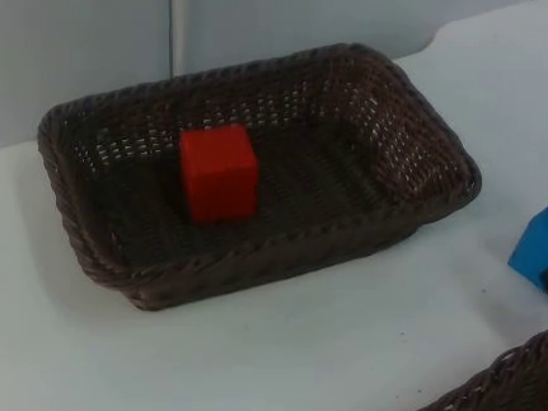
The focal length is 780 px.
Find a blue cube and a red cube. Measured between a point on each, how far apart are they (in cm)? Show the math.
Blue cube: pixel (542, 238), depth ~ 55.8 cm
Red cube: pixel (219, 172), depth ~ 56.1 cm
Offset across the image ~ 23.3 cm
Depth offset = 56.1 - 55.8 = 0.3 cm
Total distance = sqrt(offset across the image**2 + depth offset**2) = sqrt(23.3**2 + 0.3**2) = 23.3 cm
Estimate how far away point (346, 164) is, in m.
0.64
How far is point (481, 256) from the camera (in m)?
0.60
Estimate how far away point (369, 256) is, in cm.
60.0
